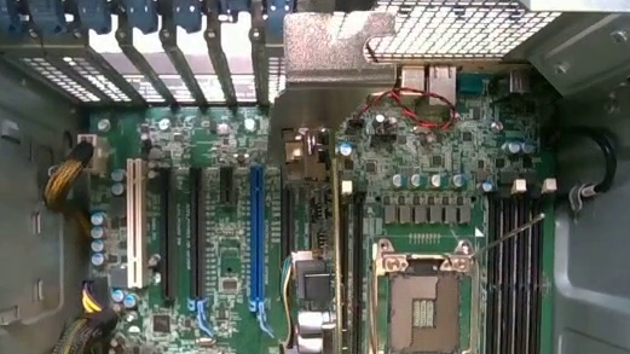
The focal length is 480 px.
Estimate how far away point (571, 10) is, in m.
0.191
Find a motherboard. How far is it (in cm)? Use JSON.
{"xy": [202, 222], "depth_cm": 32.8}
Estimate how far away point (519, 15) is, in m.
0.214
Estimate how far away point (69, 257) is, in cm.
31.0
